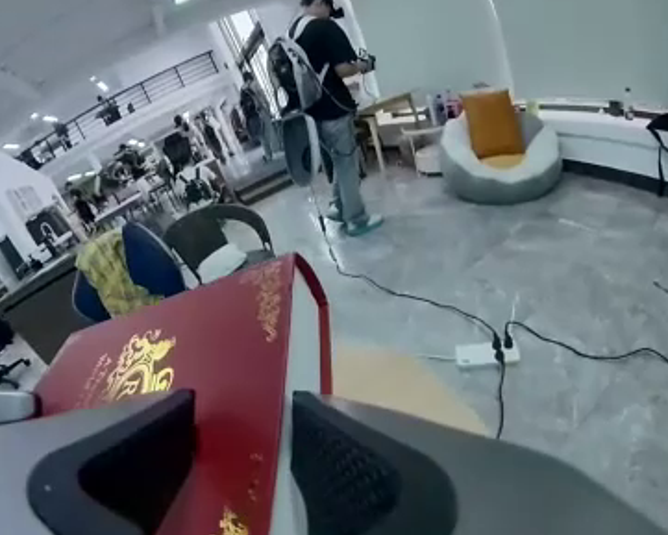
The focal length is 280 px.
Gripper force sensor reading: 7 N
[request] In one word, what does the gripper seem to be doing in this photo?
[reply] Grasping
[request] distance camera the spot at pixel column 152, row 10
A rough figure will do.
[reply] 7ft.
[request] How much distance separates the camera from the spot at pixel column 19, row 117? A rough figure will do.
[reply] 6ft.
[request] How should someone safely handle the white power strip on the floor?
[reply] Keep it dry and unplug cords by the plug rather than pulling on the cable.
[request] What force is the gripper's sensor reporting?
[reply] 7 N
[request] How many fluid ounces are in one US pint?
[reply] 16 fluid ounces
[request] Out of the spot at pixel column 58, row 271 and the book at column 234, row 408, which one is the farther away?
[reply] The spot at pixel column 58, row 271.
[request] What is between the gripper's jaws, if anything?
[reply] A red book with gold decoration
